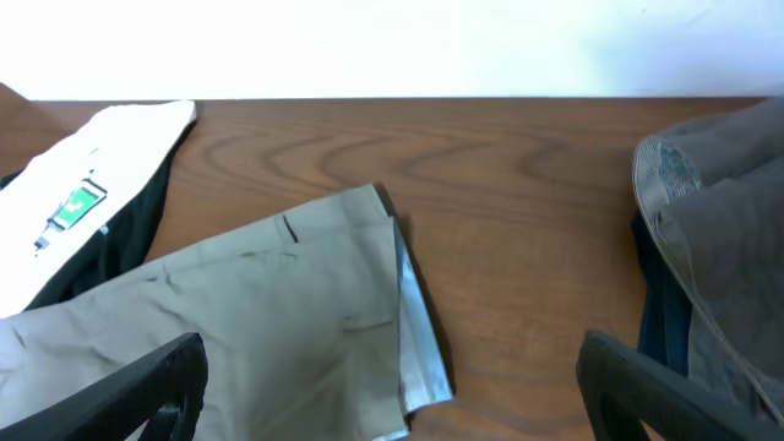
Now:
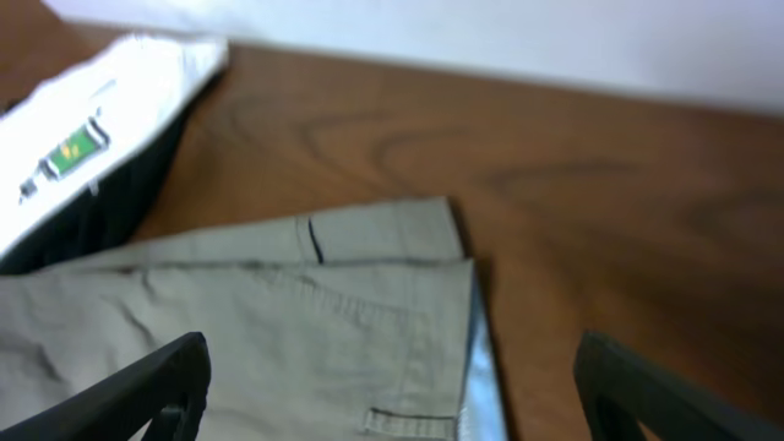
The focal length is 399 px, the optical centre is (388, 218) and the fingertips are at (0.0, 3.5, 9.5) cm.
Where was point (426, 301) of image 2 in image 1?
[367, 247]
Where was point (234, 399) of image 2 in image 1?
[251, 340]
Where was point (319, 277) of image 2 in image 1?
[296, 250]
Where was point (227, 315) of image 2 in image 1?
[235, 290]
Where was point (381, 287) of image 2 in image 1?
[338, 246]
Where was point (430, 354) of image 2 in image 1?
[375, 278]
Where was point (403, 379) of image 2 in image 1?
[361, 296]
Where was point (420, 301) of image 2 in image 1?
[364, 248]
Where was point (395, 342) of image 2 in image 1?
[352, 277]
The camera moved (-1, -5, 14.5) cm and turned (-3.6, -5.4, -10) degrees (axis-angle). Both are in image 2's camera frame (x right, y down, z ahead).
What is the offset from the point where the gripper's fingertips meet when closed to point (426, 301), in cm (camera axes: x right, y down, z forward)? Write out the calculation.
Same point in image 1: (367, 247)
Lens distortion: small
Without the rotation = (367, 247) rotated by (3.6, 5.4, 10) degrees = (402, 221)
Shift in y = 221 - 301 = -80 px
Pixels from centre = 221 - 218 = 3 px
Depth = (focal length * move down - pixels from centre * move ahead) / shift = (399 * (-5) - 3 * 14.5) / (-80) = (-1995 - 43.5) / (-80) = -2038.5 / (-80) = 25.5 cm
Right of the camera = (x - centre x) * depth / focal length = (426 - 388) * 25.5 / 399 = 2.4 cm
Down from the camera = (y - centre y) * depth / focal length = (301 - 218) * 25.5 / 399 = 5.3 cm
From the fingertips = (right, down, depth) - fingertips = (2.4, 5.3, 25.5) - (0.0, 3.5, 9.5) = (2.4, 1.8, 16.0) cm
If I closed now, would that point be between the fingertips? no
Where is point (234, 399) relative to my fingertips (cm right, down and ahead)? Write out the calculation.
Same point in image 1: (251, 340)
Lens distortion: small
Without the rotation = (251, 340) rotated by (3.6, 5.4, 10) degrees = (277, 289)
Shift in y = 289 - 399 = -110 px
Pixels from centre = 289 - 218 = 71 px
Depth = (focal length * move down - pixels from centre * move ahead) / shift = (399 * (-5) - 71 * 14.5) / (-110) = (-1995 - 1029.5) / (-110) = -3024.5 / (-110) = 27.5 cm
Right of the camera ≈ -10.7 cm
Down from the camera ≈ 12.6 cm
From the fingertips = (right, down, depth) - fingertips = (-10.7, 12.6, 27.5) - (0.0, 3.5, 9.5) = (-10.7, 9.1, 18.0) cm
If I closed now, would that point be between the fingertips? no
